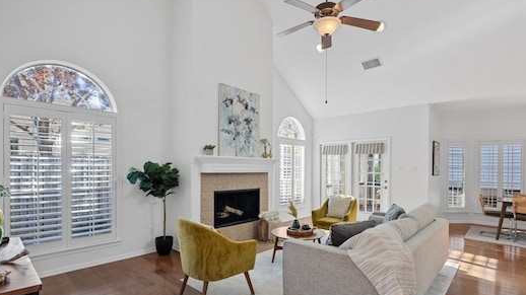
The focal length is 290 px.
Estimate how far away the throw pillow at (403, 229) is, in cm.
273.8
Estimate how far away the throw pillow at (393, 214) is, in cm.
352.7
